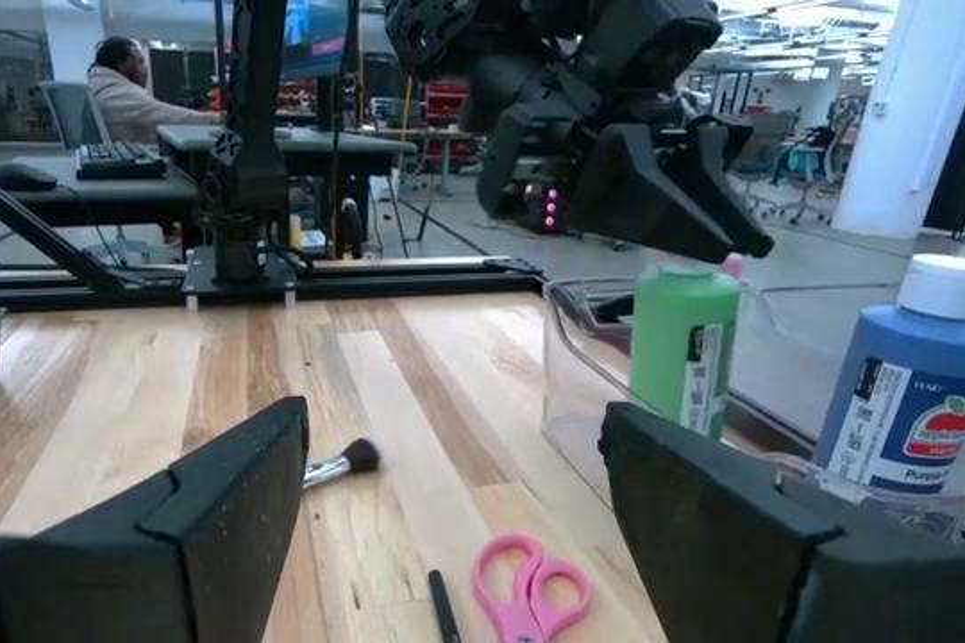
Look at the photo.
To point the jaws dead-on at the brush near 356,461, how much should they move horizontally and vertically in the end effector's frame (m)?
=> left: 0.038 metres, down: 0.155 metres
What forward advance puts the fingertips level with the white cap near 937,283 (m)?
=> 0.139 metres
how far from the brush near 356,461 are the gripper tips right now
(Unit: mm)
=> 269 millimetres
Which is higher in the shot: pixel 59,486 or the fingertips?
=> the fingertips
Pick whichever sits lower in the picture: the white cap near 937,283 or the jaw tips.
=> the jaw tips
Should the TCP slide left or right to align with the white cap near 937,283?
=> right
